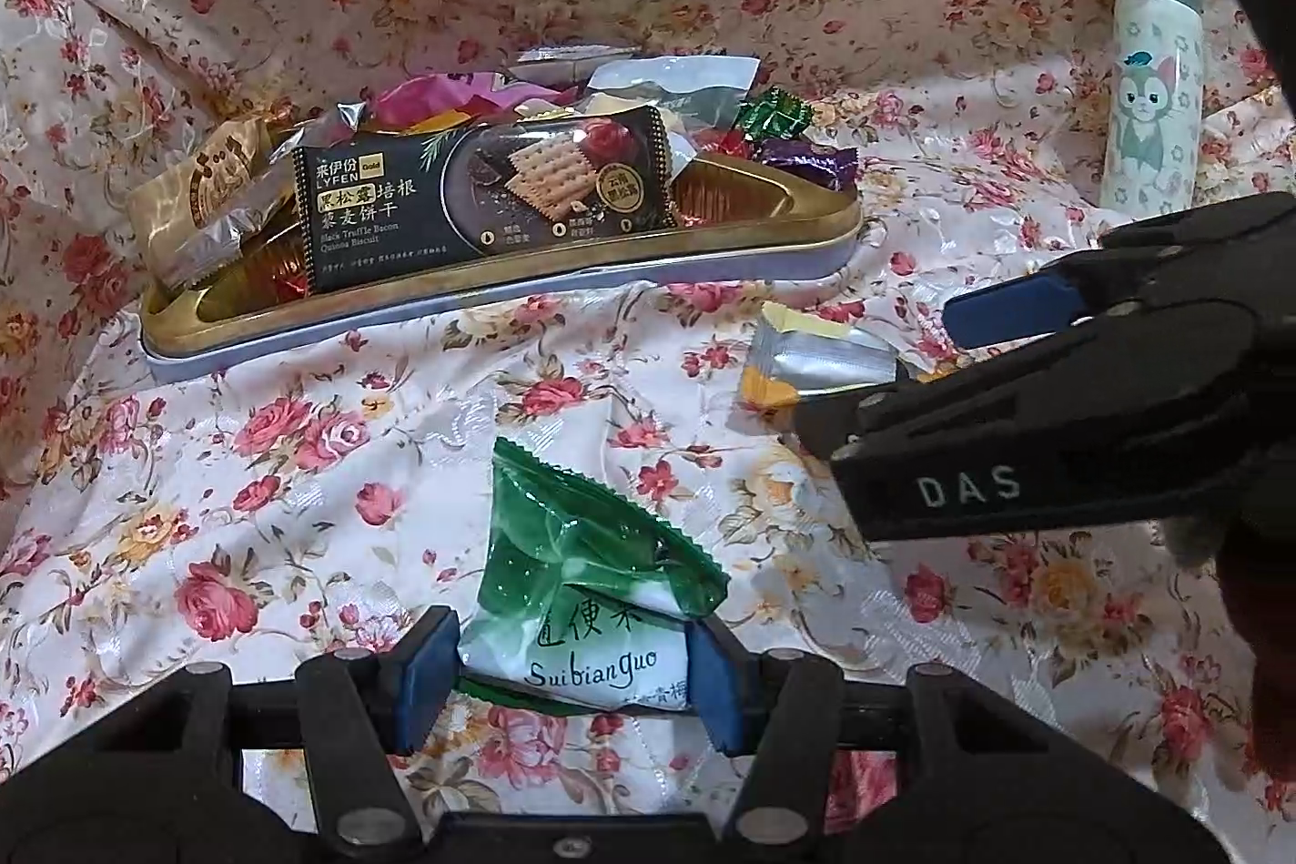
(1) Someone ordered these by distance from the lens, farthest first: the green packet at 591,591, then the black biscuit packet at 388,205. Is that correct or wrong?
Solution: wrong
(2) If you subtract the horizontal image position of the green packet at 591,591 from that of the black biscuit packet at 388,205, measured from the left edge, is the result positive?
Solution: no
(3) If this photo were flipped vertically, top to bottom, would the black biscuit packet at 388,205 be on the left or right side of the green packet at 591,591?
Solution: left
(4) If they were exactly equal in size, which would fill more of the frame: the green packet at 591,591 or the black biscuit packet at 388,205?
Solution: the green packet
